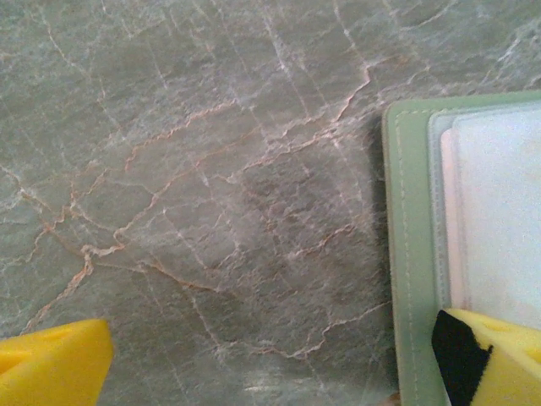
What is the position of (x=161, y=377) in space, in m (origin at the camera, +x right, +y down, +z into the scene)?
(-0.034, 0.057, 0.109)

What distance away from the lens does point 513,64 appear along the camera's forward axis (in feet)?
0.33

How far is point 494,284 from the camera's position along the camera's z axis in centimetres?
9.3

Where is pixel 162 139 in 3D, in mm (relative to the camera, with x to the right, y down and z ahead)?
(-33, -20, 106)

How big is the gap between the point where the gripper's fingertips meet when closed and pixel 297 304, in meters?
0.01

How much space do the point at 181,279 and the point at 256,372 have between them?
1.52 inches

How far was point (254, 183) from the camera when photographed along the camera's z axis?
10.5 cm

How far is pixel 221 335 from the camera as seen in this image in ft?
0.35

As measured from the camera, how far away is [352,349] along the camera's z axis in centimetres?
10.5

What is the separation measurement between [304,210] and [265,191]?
0.044 feet

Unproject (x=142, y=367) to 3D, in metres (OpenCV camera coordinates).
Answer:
(-0.041, 0.054, 0.109)

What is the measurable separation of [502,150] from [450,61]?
0.103 ft

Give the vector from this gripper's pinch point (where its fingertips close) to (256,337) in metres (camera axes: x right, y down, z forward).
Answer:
(-0.004, 0.008, 0.013)

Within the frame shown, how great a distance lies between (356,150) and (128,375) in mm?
104

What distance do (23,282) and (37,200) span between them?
0.091 feet

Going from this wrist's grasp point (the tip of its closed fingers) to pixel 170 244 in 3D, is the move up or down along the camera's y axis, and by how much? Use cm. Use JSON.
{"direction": "up", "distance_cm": 2.1}

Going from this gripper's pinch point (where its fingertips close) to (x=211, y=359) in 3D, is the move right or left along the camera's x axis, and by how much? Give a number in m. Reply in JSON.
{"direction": "left", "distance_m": 0.019}

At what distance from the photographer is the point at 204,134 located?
0.10 m

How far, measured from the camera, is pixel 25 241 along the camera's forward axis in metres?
0.11

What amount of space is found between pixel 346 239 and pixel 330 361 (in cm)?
3.9

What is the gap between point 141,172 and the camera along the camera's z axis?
4.20 inches

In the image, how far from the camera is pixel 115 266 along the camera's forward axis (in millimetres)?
108
